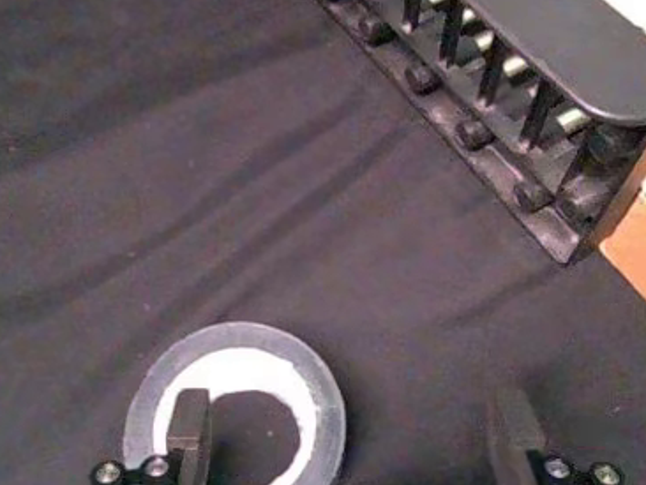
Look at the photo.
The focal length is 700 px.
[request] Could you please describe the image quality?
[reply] Somewhat soft and grainy.
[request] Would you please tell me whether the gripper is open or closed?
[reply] The gripper is open.
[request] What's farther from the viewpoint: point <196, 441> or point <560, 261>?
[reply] Point <560, 261>
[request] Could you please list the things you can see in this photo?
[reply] There is a round translucent and white ring, a black slotted rack-like object, an orange-brown object at the right edge, dark wrinkled fabric and two gripper fingers.
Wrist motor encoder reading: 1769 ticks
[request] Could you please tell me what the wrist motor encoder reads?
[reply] The wrist motor encoder reads 1769 ticks.
